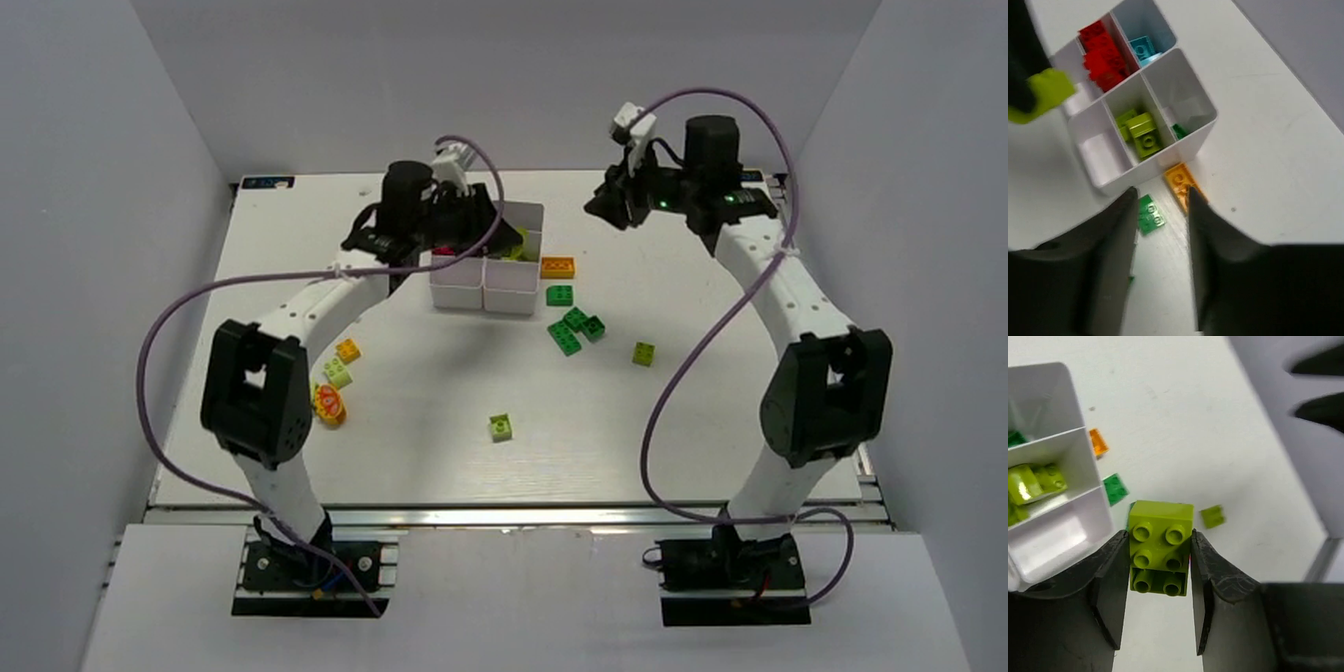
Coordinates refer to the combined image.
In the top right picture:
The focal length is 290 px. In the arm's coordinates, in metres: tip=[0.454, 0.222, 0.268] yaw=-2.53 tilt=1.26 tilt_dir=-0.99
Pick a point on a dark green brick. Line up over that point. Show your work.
Dark green brick: at (1151, 215)
Where the gripper would land: (1154, 242)
Offset right in the picture ~ -0.006 m
Offset up in the picture ~ 0.032 m
Picture right, in the arm's axes = (cos(yaw), sin(yaw)) = (cos(-2.53), sin(-2.53)) = (-0.819, -0.574)
Picture up, in the arm's axes = (-sin(yaw), cos(yaw)) = (0.574, -0.819)
Move = offset right * picture right + offset up * picture up = -0.006 * (-0.819, -0.574) + 0.032 * (0.574, -0.819) = (0.023, -0.023) m
Target = tip + move = (0.454, 0.222) + (0.023, -0.023) = (0.477, 0.199) m
Length of the move = sqrt(0.023**2 + (-0.023)**2) = 0.033 m
Already lined up (within 0.02 m)? 0.033 >= 0.02, so no
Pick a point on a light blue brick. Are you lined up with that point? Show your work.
Light blue brick: at (1145, 49)
Where the gripper would land: (1154, 242)
Offset right in the picture ~ -0.021 m
Offset up in the picture ~ 0.248 m
Picture right, in the arm's axes = (cos(yaw), sin(yaw)) = (cos(-2.53), sin(-2.53)) = (-0.819, -0.574)
Picture up, in the arm's axes = (-sin(yaw), cos(yaw)) = (0.574, -0.819)
Move = offset right * picture right + offset up * picture up = -0.021 * (-0.819, -0.574) + 0.248 * (0.574, -0.819) = (0.160, -0.191) m
Target = tip + move = (0.454, 0.222) + (0.160, -0.191) = (0.614, 0.031) m
Length of the move = sqrt(0.160**2 + (-0.191)**2) = 0.249 m
Lined up (within 0.02 m)? 0.249 >= 0.02, so no
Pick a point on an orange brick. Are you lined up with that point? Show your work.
Orange brick: at (1182, 182)
Where the gripper would land: (1154, 242)
Offset right in the picture ~ 0.035 m
Offset up in the picture ~ 0.077 m
Picture right, in the arm's axes = (cos(yaw), sin(yaw)) = (cos(-2.53), sin(-2.53)) = (-0.819, -0.574)
Picture up, in the arm's axes = (-sin(yaw), cos(yaw)) = (0.574, -0.819)
Move = offset right * picture right + offset up * picture up = 0.035 * (-0.819, -0.574) + 0.077 * (0.574, -0.819) = (0.016, -0.083) m
Target = tip + move = (0.454, 0.222) + (0.016, -0.083) = (0.470, 0.139) m
Length of the move = sqrt(0.016**2 + (-0.083)**2) = 0.085 m
Lined up (within 0.02 m)? 0.085 >= 0.02, so no
